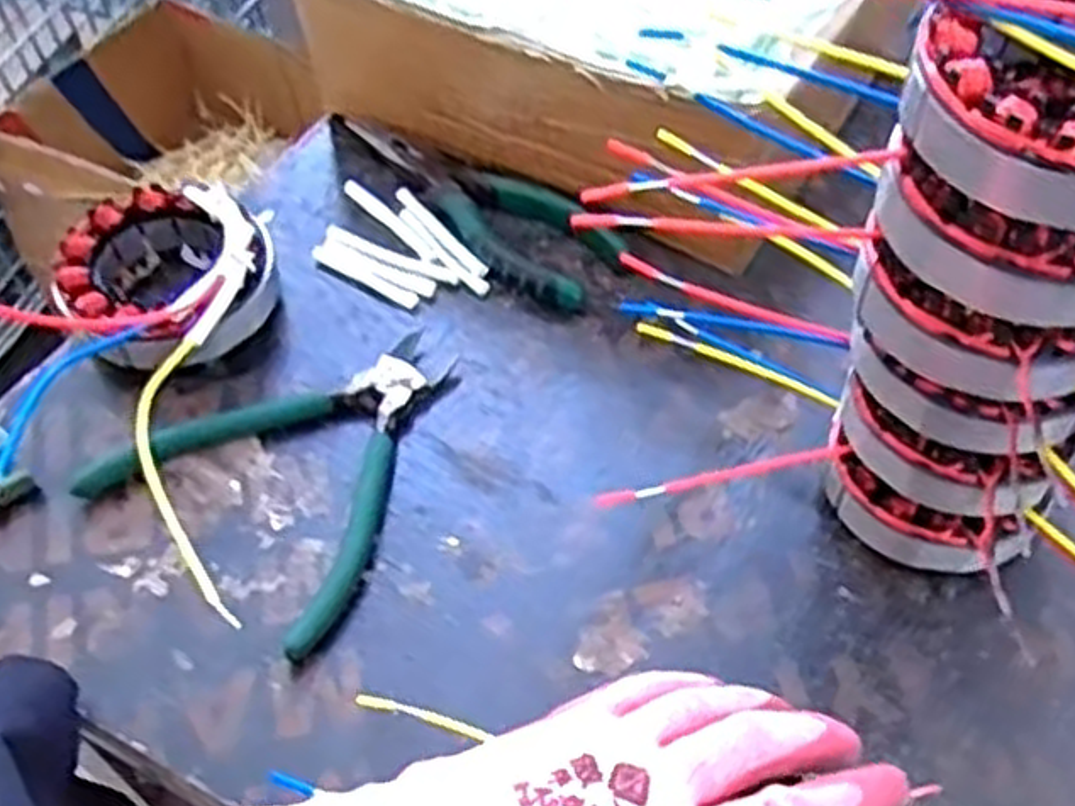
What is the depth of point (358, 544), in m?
0.444
